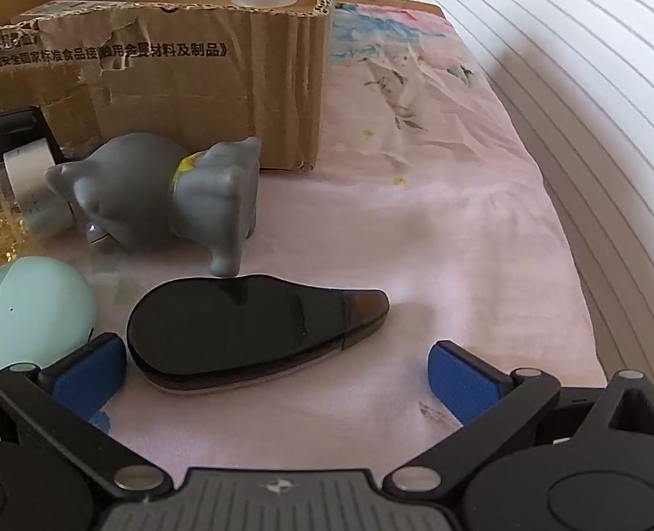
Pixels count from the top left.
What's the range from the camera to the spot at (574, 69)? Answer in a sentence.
From the viewpoint of this photo, the spot at (574, 69) is 34.8 centimeters away.

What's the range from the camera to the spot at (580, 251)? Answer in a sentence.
From the viewpoint of this photo, the spot at (580, 251) is 37.5 centimeters away.

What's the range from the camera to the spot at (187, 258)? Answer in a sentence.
From the viewpoint of this photo, the spot at (187, 258) is 17.3 centimeters away.

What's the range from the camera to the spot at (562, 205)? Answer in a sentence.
From the viewpoint of this photo, the spot at (562, 205) is 39.6 centimeters away.

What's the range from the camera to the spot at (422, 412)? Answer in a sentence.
From the viewpoint of this photo, the spot at (422, 412) is 14.1 centimeters away.

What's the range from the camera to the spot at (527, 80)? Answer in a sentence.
From the viewpoint of this photo, the spot at (527, 80) is 42.2 centimeters away.

